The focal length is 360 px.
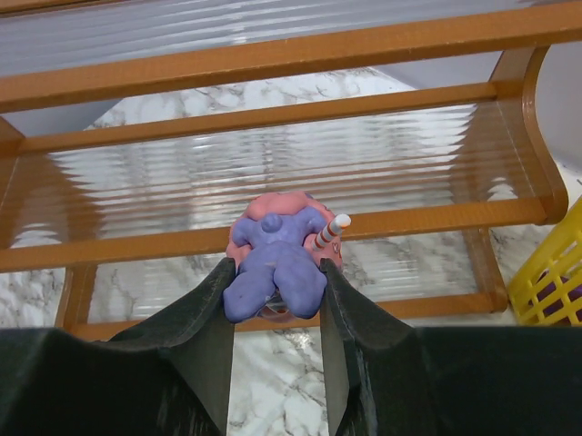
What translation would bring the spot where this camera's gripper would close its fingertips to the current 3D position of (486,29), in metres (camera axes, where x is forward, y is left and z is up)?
(0.025, -0.102, 0.114)

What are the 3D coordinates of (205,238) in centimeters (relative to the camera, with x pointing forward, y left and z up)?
(29.3, 7.2, -1.5)

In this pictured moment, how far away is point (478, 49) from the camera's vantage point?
0.177m

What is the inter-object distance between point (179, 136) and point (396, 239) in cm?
27.6

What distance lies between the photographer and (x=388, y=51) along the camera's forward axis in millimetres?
176

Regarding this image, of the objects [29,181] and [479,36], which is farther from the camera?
[29,181]

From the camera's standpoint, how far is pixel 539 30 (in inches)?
6.71

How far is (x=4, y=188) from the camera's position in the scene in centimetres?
33.8

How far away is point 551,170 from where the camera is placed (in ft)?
0.878

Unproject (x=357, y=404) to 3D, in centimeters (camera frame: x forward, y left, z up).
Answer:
(6.3, -1.1, -3.3)

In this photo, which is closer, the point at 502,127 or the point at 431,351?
the point at 431,351

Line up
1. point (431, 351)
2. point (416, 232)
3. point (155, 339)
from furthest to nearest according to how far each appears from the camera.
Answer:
point (416, 232) > point (155, 339) > point (431, 351)

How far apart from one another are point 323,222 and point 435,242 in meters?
0.314

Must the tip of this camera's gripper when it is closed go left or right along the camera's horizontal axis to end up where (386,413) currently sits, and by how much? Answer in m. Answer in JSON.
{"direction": "right", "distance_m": 0.020}

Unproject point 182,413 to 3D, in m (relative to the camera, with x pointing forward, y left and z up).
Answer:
(0.070, 0.022, -0.038)

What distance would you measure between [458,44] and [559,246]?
0.653ft

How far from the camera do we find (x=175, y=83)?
186mm

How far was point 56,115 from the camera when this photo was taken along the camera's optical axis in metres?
0.570

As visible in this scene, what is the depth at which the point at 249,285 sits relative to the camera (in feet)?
0.384

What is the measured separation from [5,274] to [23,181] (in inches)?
7.96

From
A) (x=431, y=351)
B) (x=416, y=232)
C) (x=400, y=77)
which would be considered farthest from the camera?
(x=400, y=77)

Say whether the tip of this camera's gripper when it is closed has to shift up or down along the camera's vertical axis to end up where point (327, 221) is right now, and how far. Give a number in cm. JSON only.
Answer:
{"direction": "up", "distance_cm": 1.9}

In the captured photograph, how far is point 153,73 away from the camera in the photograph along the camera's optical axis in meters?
0.186

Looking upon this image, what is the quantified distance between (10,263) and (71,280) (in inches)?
4.96

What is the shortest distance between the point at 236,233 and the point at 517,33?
0.168 m

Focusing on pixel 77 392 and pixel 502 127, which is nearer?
pixel 77 392

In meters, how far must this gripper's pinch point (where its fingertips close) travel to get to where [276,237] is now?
0.013
